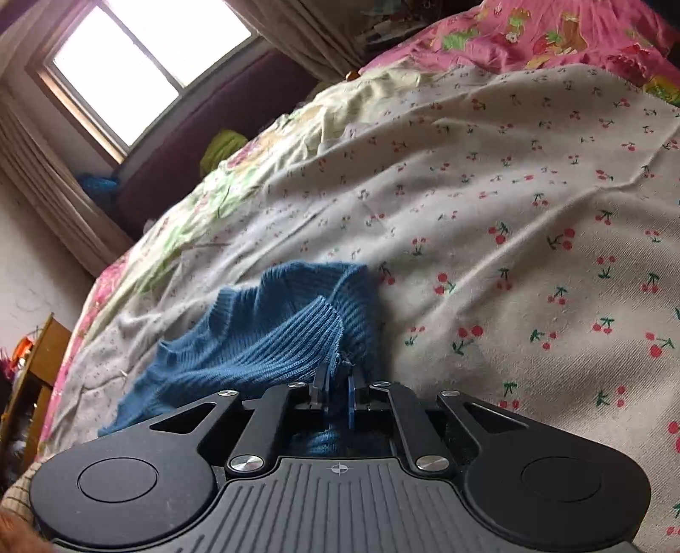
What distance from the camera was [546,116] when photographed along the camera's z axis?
0.213 m

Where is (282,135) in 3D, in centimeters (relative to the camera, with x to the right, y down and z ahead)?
(-14.5, -39.7, 71.5)

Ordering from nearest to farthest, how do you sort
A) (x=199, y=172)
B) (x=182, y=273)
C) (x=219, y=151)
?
(x=182, y=273) < (x=219, y=151) < (x=199, y=172)

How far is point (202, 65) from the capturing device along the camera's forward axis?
1.654 m

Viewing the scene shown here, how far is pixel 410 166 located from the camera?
0.277 m

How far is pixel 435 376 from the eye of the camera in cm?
15.1

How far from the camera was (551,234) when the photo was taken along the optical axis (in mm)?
147

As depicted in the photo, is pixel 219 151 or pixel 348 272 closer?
pixel 348 272

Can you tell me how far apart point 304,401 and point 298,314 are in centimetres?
10.9

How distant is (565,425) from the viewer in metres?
0.102

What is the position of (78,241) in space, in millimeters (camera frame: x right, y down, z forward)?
(-1963, -390, 1747)

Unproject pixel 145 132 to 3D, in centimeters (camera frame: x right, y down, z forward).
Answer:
(-140.6, -116.5, 175.5)

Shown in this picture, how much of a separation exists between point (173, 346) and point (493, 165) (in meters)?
0.371

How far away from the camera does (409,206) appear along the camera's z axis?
25.2 centimetres

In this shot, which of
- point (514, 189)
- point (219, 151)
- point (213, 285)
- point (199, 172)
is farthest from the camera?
point (199, 172)

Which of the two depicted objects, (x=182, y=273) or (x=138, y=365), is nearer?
(x=138, y=365)

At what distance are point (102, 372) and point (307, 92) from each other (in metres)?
1.888

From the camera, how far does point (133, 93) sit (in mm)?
1639

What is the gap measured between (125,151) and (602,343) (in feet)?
8.917

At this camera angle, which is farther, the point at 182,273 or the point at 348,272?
the point at 182,273

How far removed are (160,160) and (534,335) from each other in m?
2.279

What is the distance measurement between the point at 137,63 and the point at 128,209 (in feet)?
3.773

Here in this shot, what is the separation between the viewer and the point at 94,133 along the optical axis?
1.615 metres
